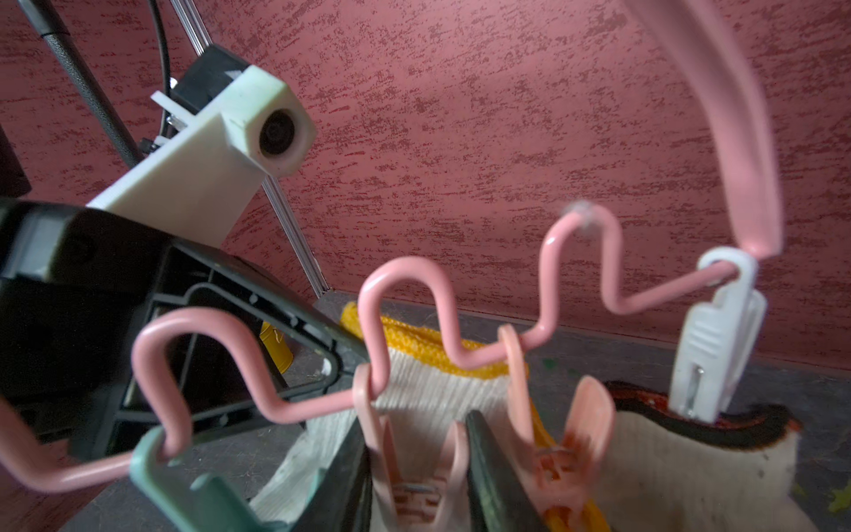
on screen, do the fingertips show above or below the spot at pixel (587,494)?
above
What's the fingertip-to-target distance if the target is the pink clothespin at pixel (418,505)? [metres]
0.018
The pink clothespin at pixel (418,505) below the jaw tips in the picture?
yes
